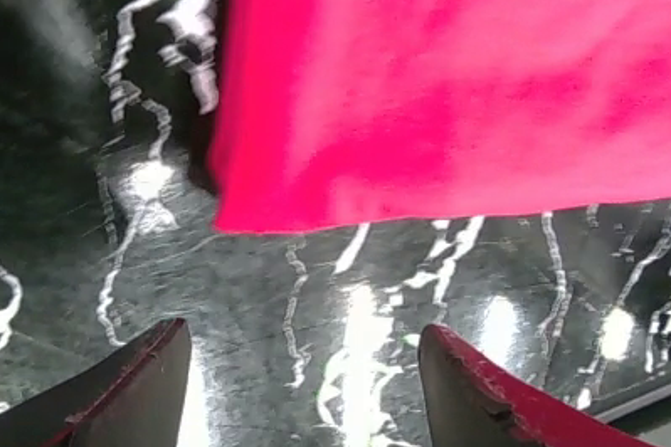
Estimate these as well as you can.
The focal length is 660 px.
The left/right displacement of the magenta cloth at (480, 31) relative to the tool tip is 4.3 centimetres right.
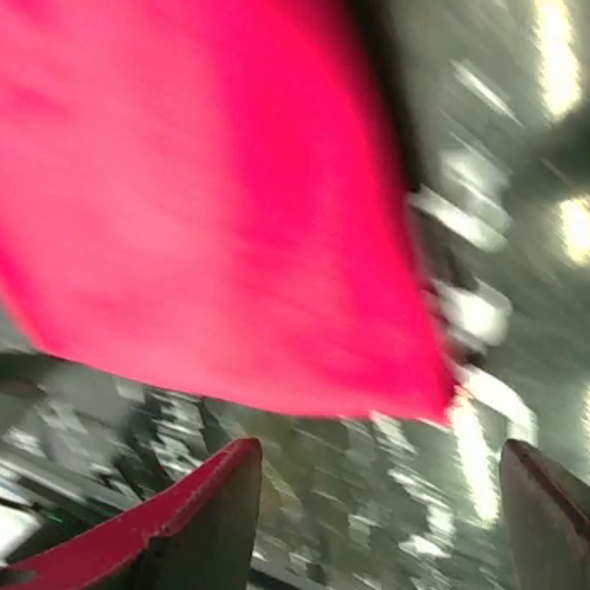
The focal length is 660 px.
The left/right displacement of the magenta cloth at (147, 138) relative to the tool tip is 6.1 centimetres left.
